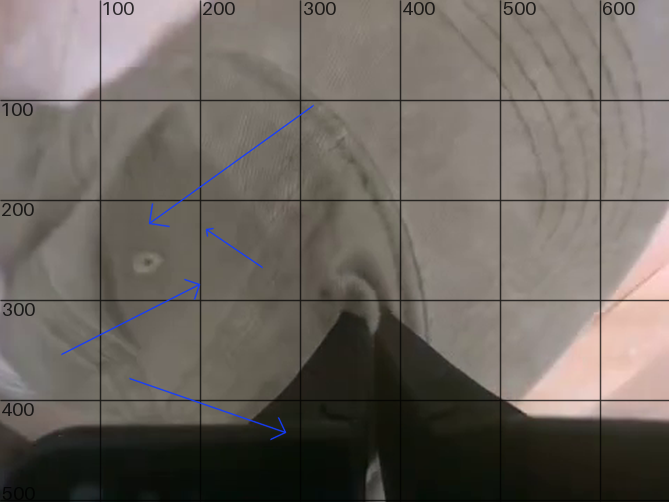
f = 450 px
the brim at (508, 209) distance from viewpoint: 0.204 m.
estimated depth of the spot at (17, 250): 0.162 m.
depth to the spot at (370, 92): 0.165 m.
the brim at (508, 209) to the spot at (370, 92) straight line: 0.085 m.
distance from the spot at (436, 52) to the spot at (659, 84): 0.110 m.
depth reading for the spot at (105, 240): 0.161 m.
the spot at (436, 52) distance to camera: 0.169 m.
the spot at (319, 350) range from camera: 0.081 m.
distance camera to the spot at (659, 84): 0.201 m.
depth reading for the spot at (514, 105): 0.188 m.
